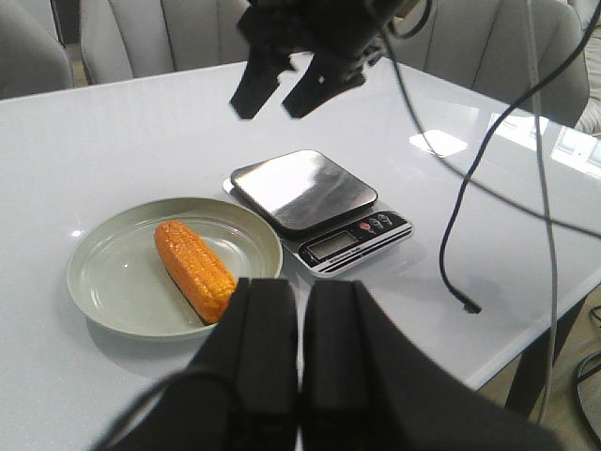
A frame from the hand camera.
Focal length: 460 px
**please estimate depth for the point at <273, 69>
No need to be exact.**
35 centimeters

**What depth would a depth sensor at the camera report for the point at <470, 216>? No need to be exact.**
59 centimeters

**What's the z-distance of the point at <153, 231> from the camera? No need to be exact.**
50 centimeters

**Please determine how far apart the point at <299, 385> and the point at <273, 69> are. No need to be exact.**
30 centimeters

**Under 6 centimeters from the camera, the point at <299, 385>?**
no

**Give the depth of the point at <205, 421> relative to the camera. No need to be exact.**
6 centimeters

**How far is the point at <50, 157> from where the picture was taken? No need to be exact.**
64 centimeters

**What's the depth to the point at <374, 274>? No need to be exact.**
48 centimeters

